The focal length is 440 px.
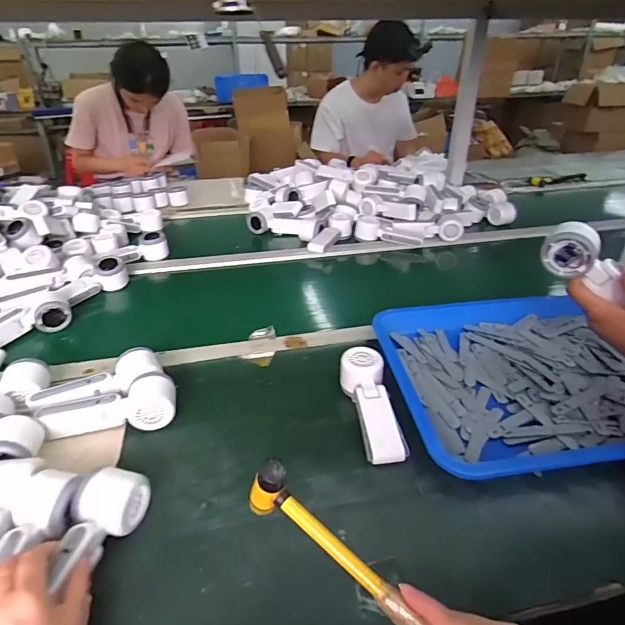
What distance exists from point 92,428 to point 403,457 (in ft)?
1.281

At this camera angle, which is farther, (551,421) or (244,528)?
(551,421)

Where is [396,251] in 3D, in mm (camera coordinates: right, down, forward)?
(212, -157, 1103)

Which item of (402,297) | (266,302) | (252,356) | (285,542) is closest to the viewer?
(285,542)

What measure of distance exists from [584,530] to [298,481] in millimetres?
303

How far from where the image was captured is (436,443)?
1.702ft

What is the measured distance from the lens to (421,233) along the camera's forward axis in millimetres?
1084

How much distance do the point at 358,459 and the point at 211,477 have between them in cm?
17.6

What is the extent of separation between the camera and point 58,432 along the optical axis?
1.806 ft

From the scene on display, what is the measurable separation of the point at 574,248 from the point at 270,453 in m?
0.447

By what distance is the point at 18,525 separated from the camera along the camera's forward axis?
0.432 meters

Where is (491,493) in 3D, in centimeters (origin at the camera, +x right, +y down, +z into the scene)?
(20.0, 20.1, 51.2)

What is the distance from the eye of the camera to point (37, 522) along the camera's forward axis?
1.449 ft

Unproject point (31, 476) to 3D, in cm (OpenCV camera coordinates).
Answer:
(-29.4, 17.0, 46.1)

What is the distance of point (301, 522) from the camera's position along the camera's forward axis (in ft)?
1.223

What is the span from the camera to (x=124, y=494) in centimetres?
45.3

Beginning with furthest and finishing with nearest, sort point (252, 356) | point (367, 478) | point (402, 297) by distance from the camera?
point (402, 297)
point (252, 356)
point (367, 478)

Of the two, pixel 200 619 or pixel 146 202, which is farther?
pixel 146 202

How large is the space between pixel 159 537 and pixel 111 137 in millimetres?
1586

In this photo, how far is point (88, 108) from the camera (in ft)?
5.023

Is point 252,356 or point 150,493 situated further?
point 252,356

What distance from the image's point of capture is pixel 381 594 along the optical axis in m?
0.352

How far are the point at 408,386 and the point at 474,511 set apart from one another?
6.53 inches
